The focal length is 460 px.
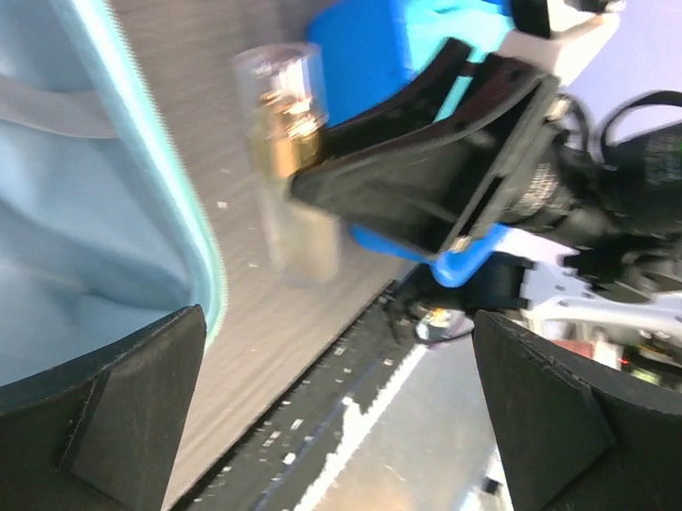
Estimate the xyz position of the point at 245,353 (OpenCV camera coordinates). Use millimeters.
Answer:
(-86, 89, 415)

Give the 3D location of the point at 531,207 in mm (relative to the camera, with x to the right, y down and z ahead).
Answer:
(104, -27, 250)

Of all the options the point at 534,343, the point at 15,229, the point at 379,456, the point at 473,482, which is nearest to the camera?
the point at 534,343

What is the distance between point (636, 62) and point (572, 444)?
702mm

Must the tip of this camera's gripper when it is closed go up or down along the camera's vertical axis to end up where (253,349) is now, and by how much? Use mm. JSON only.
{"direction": "down", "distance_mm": 68}

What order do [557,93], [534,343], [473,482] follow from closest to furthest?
[534,343] → [557,93] → [473,482]

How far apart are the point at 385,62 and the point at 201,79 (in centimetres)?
15.3

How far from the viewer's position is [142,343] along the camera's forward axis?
0.104 m

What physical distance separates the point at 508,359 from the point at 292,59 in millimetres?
152

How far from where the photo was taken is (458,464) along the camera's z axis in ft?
2.471

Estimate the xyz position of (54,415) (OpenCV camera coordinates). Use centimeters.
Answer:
(-4.5, 2.5, 7.2)

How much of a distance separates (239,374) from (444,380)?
397mm

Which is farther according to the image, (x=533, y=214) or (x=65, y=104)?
(x=533, y=214)

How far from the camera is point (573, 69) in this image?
22.4cm

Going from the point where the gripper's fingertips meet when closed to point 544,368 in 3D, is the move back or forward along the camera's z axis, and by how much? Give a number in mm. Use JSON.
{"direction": "back", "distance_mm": 56}

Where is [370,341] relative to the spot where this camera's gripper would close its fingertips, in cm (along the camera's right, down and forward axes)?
(3.7, 8.5, 40.7)

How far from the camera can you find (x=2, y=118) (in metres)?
0.217

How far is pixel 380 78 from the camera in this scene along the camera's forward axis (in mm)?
403

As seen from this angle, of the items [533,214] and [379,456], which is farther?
[379,456]

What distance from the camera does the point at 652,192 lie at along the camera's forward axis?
231 mm

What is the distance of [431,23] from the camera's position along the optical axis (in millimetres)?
490

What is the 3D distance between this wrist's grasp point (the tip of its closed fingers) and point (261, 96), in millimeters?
106

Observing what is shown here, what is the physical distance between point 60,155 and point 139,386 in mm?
183

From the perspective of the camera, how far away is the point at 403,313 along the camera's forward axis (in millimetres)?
594

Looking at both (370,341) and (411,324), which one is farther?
(411,324)

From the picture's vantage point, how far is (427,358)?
2.173ft

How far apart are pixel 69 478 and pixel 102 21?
188 mm
